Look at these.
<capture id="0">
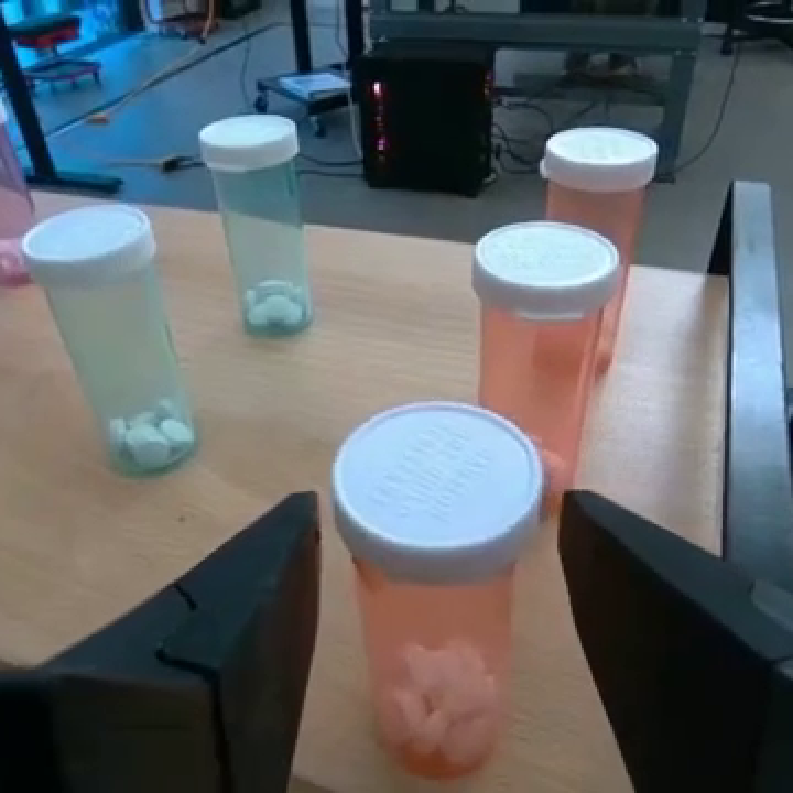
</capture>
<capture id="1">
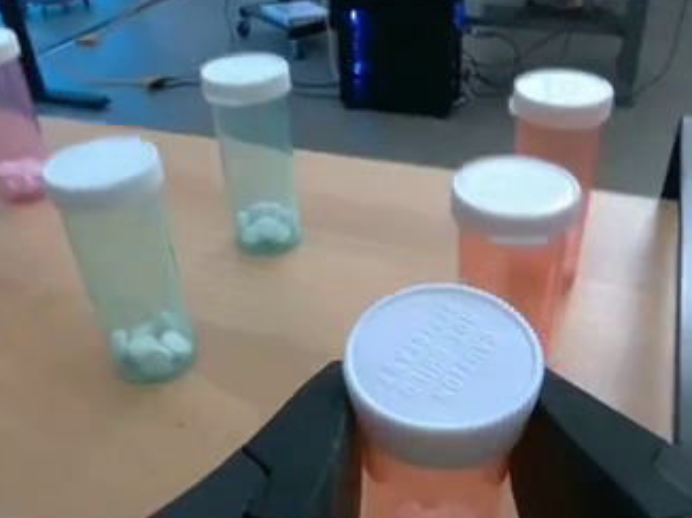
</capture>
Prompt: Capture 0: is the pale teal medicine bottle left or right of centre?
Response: left

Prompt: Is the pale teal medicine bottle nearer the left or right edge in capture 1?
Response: left

